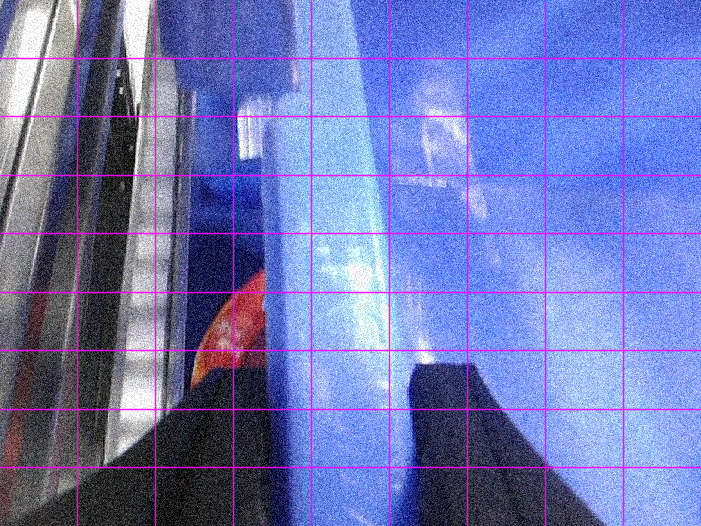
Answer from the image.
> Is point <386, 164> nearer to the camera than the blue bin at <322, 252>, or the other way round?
The blue bin at <322, 252>.
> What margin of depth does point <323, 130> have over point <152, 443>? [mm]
33 millimetres.
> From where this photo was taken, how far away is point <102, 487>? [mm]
72 millimetres.
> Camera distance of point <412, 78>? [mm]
267 millimetres.
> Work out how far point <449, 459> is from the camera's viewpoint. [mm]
82 millimetres.
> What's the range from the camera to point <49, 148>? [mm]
385 millimetres.
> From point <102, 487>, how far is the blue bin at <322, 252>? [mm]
51 millimetres.
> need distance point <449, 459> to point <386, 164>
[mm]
259 millimetres.
